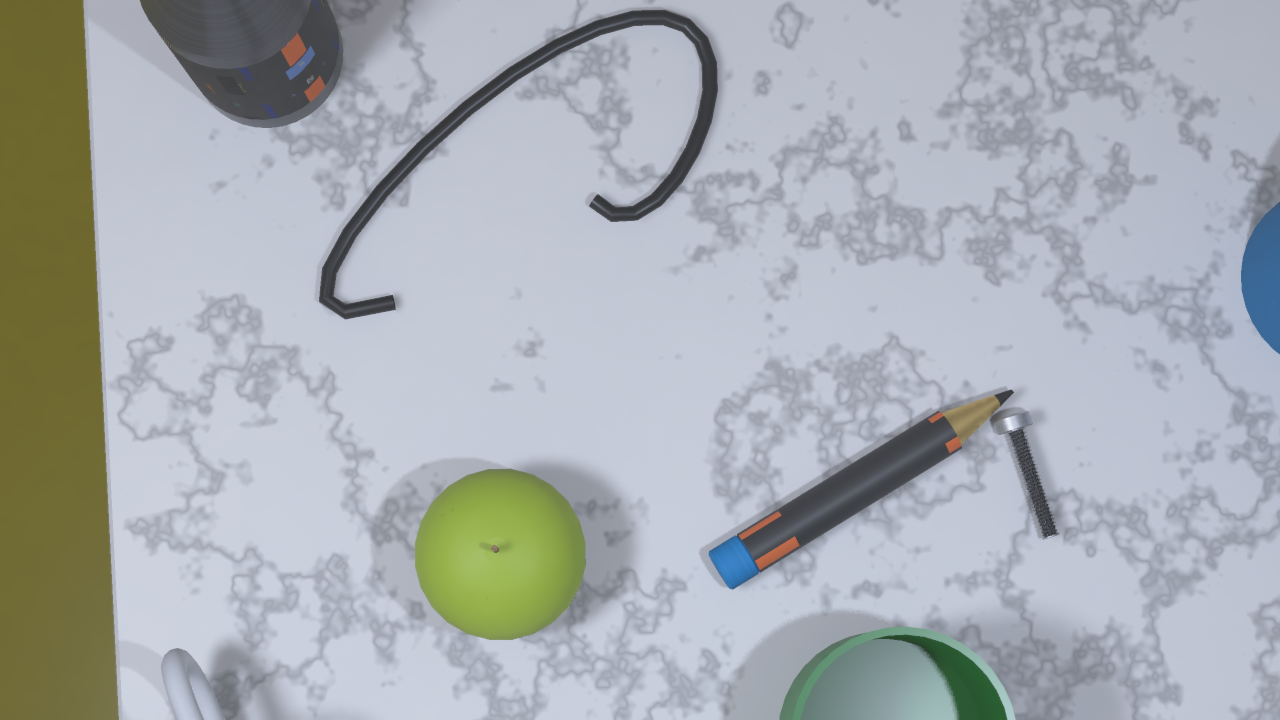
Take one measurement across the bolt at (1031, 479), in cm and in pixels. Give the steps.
Physical size: about 5.2 cm
Edges: (1010, 415), (1051, 536)
Size in the image = sqrt((1051 - 1010)^2 + (536 - 415)^2) = 128 px
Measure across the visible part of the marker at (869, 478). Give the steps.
Physical size: about 14.4 cm
Edges: (718, 572), (1012, 390)
Size in the image = sqrt((1012 - 718)^2 + (572 - 390)^2) = 346 px
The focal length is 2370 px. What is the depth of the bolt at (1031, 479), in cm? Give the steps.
Distance from the camera = focal length * physical size / size in the image = 2370 * 5.2 / 128 = 96.3 cm
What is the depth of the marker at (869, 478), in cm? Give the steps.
Distance from the camera = focal length * physical size / size in the image = 2370 * 14.4 / 346 = 98.6 cm
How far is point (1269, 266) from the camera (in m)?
0.953
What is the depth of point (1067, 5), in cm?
101.4
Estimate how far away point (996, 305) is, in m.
0.996
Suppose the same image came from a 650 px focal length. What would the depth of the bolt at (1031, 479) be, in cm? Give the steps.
Distance from the camera = focal length * physical size / size in the image = 650 * 5.2 / 128 = 26.4 cm
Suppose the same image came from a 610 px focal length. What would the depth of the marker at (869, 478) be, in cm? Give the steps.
Distance from the camera = focal length * physical size / size in the image = 610 * 14.4 / 346 = 25.4 cm
